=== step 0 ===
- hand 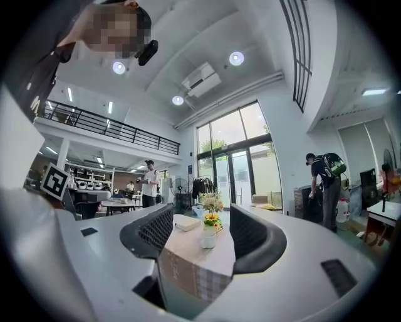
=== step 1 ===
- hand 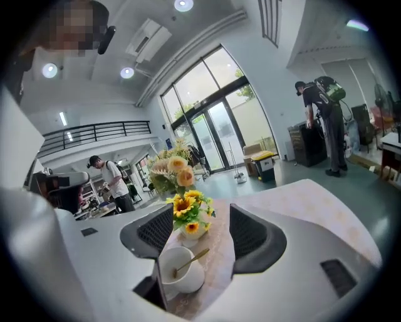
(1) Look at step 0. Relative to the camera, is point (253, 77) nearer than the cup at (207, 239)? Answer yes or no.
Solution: No
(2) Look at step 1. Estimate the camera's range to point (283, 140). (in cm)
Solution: About 203 cm
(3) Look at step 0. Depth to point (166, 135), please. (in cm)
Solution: About 500 cm
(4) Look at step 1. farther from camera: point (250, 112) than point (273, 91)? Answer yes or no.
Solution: Yes
